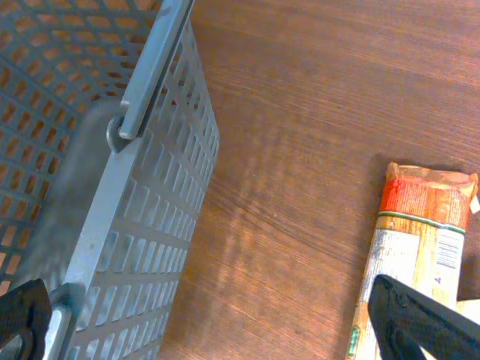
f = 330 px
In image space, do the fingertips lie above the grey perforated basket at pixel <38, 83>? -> no
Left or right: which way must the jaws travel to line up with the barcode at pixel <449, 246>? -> right
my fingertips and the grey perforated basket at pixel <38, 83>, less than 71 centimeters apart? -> yes
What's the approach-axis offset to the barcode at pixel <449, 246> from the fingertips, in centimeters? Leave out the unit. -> 19.8
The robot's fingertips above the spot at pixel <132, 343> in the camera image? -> yes
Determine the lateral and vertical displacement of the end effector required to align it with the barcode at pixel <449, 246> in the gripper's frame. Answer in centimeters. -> 24.5 to the right; 13.5 down
